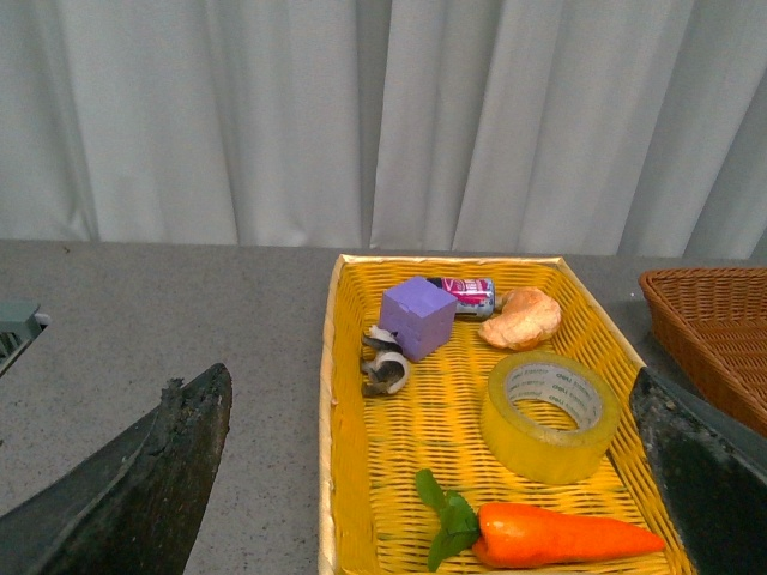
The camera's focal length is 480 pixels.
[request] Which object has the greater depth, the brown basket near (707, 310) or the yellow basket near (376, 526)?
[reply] I'd go with the brown basket.
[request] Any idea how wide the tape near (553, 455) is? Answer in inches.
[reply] roughly 4.0in
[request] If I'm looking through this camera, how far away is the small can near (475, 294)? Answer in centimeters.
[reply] Maybe 54.5cm.
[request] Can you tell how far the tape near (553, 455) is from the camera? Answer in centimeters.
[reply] It's 37.0cm away.
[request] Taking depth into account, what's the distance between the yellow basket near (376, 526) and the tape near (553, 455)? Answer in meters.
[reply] Roughly 0.145m in a straight line.
